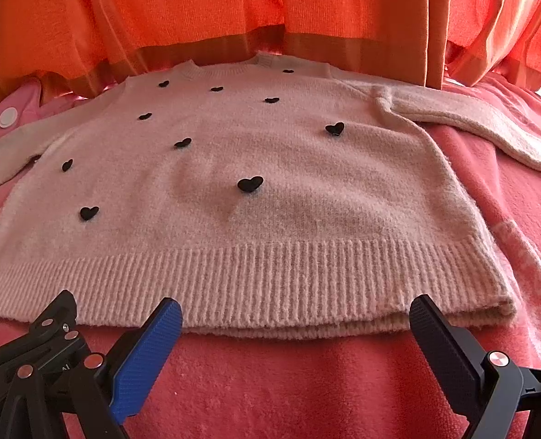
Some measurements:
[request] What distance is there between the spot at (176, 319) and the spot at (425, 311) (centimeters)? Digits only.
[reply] 9.8
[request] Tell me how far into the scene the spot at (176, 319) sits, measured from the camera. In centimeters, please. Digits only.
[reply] 10.9
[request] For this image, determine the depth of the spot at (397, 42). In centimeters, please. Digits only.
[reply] 38.3
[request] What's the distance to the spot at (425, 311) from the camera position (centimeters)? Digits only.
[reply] 9.0
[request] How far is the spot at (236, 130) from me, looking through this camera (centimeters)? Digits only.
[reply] 29.9
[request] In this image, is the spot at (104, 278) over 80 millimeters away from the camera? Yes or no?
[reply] Yes
